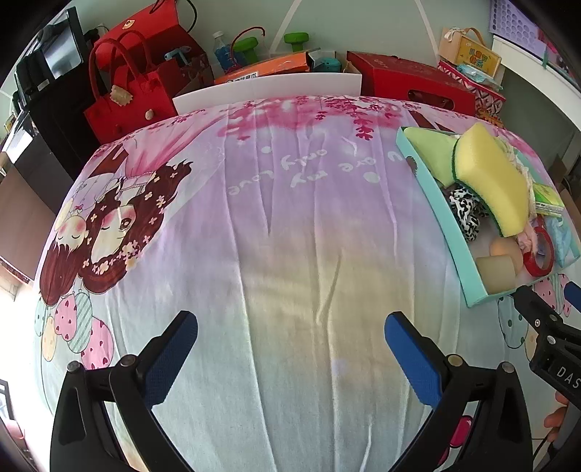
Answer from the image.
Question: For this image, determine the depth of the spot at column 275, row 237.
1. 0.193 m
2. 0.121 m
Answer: 1

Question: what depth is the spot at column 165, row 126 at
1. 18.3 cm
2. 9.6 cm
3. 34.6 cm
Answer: 3

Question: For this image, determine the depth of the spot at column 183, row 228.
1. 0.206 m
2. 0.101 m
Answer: 1

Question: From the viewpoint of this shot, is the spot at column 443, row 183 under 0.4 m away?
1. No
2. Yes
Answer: 2

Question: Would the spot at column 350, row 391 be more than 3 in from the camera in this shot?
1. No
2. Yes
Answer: 2

